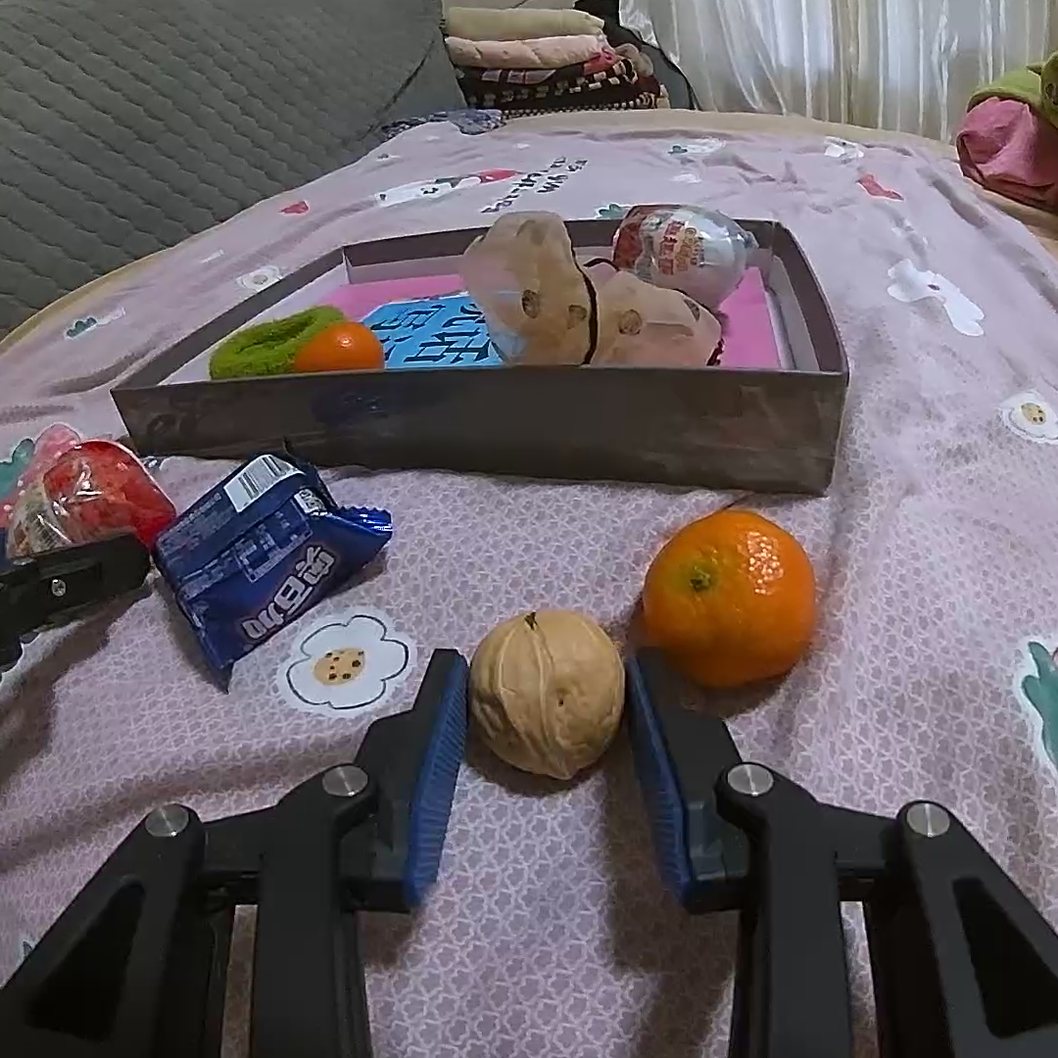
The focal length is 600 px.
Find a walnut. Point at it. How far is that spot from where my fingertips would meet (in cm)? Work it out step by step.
Where the fingertips would meet: at (555, 677), depth ~ 12.9 cm
Walnut: at (547, 694), depth ~ 10.6 cm
Ahead = object depth - fingertip depth = 10.6 - 12.9 = -2.3 cm
Right of the fingertips ~ -0.2 cm
Down from the fingertips ~ -0.3 cm
Straight-line distance = sqrt(ahead**2 + right**2 + down**2) = sqrt((-2.3)**2 + (-0.2)**2 + (-0.3)**2) = 2.3 cm
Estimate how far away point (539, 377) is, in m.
0.168
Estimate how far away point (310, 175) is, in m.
1.033
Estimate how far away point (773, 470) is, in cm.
16.8
